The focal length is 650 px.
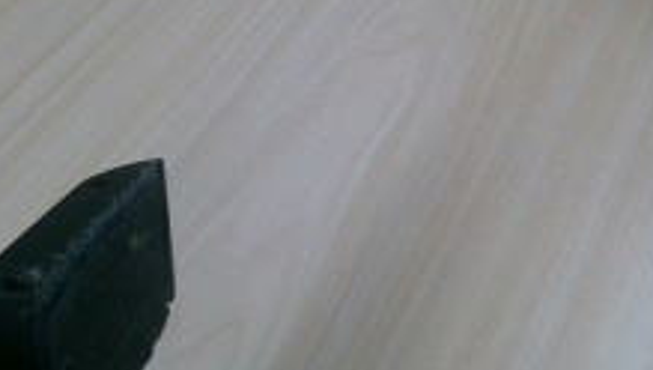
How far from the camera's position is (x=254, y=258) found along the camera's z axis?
9.38 inches

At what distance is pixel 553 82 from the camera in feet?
0.876

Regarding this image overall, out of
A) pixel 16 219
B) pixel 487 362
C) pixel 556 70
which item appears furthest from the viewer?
pixel 556 70

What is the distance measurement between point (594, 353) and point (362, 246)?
89mm

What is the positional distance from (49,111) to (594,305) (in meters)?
0.224

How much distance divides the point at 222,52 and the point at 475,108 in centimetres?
11.0

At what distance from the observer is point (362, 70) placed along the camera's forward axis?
0.272 metres

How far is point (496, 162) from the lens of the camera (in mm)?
252

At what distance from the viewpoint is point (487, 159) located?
25.3cm

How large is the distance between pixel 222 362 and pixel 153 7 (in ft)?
0.522

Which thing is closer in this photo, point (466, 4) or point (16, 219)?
point (16, 219)

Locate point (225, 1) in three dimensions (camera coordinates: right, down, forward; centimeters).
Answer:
(-4.5, -8.2, 28.9)

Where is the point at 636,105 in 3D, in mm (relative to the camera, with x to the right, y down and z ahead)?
(130, -33, 261)

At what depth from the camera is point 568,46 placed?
0.902 feet

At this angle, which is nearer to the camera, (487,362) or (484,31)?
(487,362)

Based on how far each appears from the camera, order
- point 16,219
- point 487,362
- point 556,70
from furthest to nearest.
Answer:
point 556,70 → point 16,219 → point 487,362

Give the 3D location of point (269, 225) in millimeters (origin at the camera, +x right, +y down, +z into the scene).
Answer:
(-21, 15, 244)

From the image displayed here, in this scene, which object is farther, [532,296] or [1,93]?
[1,93]

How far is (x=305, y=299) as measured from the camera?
23.1 cm

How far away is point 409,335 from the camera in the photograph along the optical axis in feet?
0.738

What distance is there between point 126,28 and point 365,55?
0.105 meters

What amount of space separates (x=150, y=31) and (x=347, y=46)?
8.6cm

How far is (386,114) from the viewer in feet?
0.859
